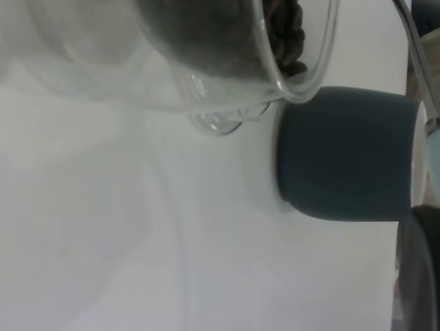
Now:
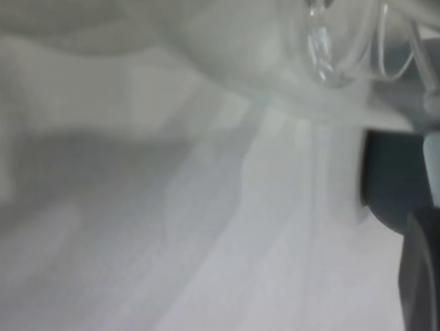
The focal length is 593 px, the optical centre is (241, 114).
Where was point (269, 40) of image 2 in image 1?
[187, 95]
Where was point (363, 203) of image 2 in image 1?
[286, 202]
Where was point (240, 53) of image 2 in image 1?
[170, 103]
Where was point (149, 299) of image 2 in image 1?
[132, 242]
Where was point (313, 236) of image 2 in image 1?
[245, 221]
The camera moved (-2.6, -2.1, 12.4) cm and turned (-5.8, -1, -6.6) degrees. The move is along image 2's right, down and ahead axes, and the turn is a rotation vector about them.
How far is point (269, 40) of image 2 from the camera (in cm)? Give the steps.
Same point in image 1: (187, 95)
Lens distortion: small
Without the rotation = (187, 95) rotated by (5.8, 1, 6.6) degrees = (203, 29)
Shift in x = 203 - 269 = -66 px
Pixels from centre = 203 - 241 = -38 px
Depth = (focal length × move right - pixels from centre × move ahead) / shift = (593 × (-2.6) - (-38) × 12.4) / (-66) = (-1541.8 - (-471.2)) / (-66) = -1070.6 / (-66) = 16.2 cm
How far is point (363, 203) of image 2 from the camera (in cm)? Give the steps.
Same point in image 1: (286, 202)
Lens distortion: small
Without the rotation = (286, 202) rotated by (5.8, 1, 6.6) degrees = (289, 147)
Shift in x = 289 - 363 = -74 px
Pixels from centre = 289 - 241 = 48 px
Depth = (focal length × move right - pixels from centre × move ahead) / shift = (593 × (-2.6) - 48 × 12.4) / (-74) = (-1541.8 - 595.2) / (-74) = -2137 / (-74) = 28.9 cm
